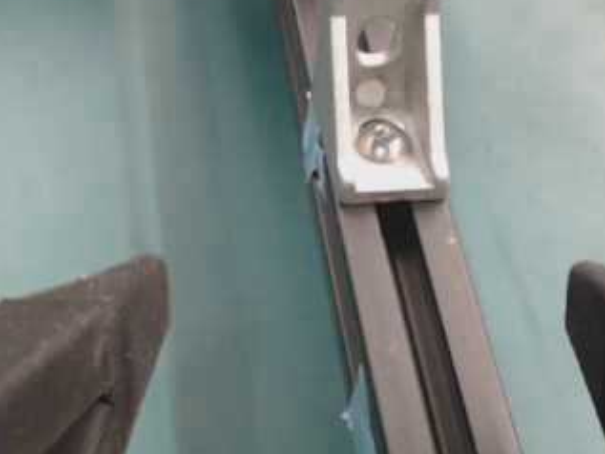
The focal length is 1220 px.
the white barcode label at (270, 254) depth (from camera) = no white barcode label in this image
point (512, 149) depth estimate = 0.270 metres
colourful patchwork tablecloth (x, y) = no colourful patchwork tablecloth in this image
